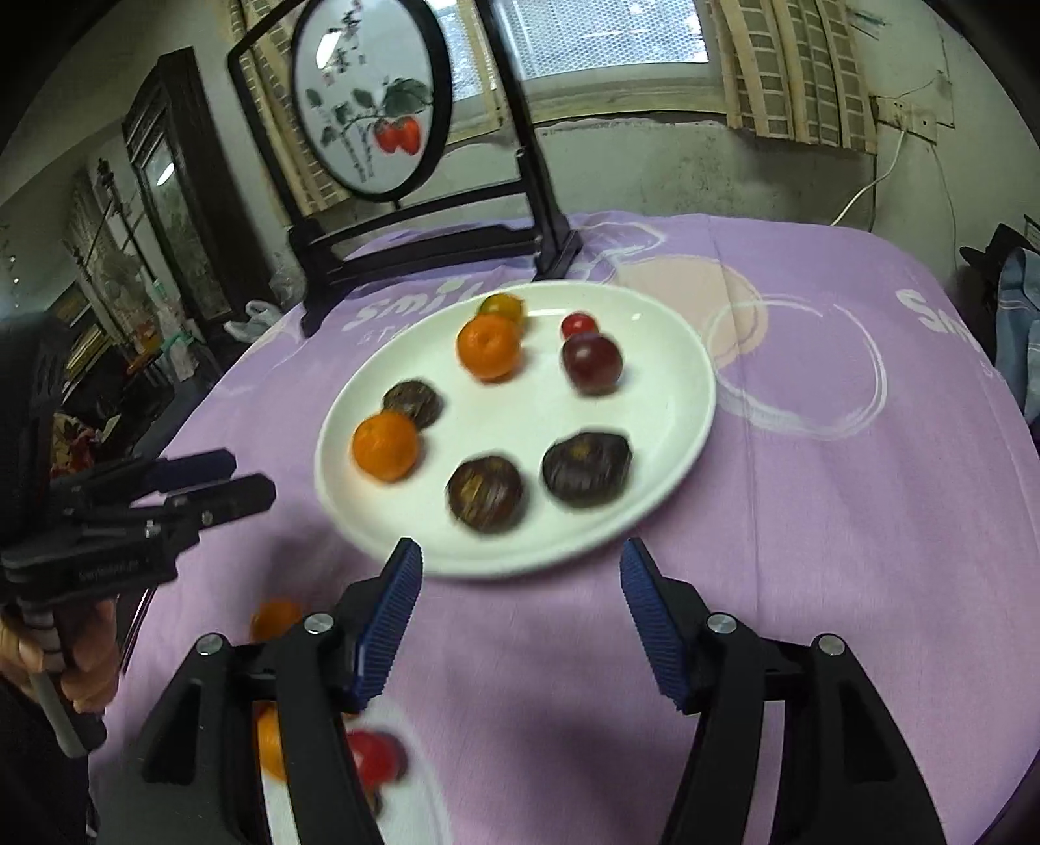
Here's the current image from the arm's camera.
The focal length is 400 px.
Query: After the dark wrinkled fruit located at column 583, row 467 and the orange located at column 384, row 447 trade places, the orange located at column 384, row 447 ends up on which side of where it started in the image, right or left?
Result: right
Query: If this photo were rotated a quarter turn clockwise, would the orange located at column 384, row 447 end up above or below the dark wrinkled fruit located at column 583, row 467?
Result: above
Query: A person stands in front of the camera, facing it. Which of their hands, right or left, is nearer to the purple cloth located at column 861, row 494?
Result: left
